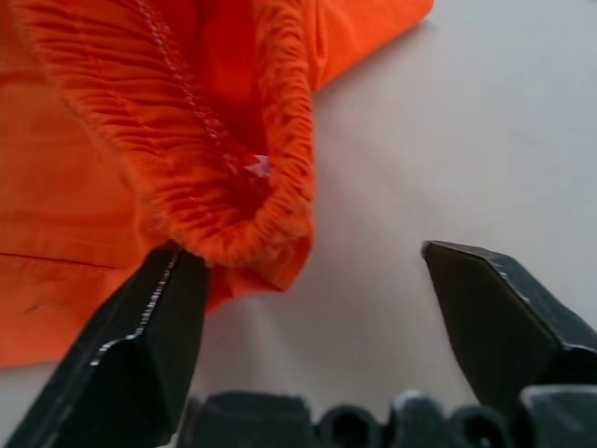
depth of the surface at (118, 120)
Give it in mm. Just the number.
78
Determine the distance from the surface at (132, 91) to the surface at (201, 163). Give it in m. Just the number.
0.023
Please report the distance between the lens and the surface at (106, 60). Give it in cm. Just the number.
8.1
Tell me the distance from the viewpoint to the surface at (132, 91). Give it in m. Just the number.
0.082
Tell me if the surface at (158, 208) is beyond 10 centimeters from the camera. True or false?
False
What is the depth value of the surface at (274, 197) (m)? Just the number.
0.070
